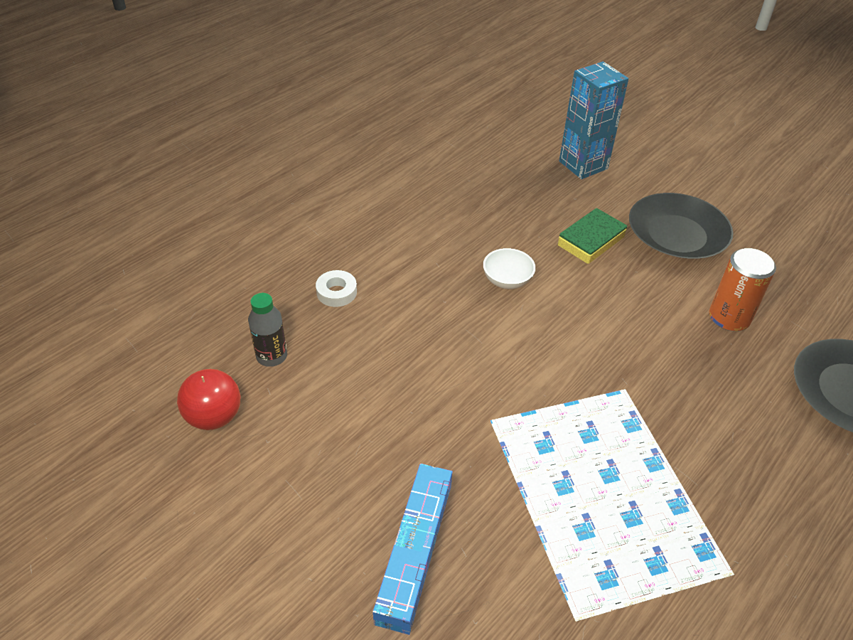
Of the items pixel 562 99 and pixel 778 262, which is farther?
pixel 562 99

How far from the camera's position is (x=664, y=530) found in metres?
0.991

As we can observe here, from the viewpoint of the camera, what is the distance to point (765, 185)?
1497 millimetres

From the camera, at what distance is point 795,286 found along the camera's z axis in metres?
1.306

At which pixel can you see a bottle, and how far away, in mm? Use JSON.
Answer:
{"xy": [266, 331], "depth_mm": 1108}

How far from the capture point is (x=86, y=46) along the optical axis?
1.812 metres

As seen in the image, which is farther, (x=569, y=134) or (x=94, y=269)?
(x=569, y=134)

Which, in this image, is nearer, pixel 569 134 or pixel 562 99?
pixel 569 134

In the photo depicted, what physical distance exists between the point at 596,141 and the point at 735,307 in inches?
16.95

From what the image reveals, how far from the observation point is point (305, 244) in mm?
1352

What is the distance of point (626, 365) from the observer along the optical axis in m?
1.180

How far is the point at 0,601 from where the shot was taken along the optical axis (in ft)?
2.991

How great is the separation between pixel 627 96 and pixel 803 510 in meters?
1.012

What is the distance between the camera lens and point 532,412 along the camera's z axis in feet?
3.657

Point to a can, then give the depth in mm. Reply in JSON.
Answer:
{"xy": [741, 289], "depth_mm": 1166}

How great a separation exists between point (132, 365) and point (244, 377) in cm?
17.1

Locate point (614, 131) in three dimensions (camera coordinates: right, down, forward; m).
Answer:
(0.350, -0.351, 1.456)

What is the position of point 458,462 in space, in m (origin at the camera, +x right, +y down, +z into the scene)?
(0.044, 0.192, 1.055)

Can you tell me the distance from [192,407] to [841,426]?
88.9 centimetres
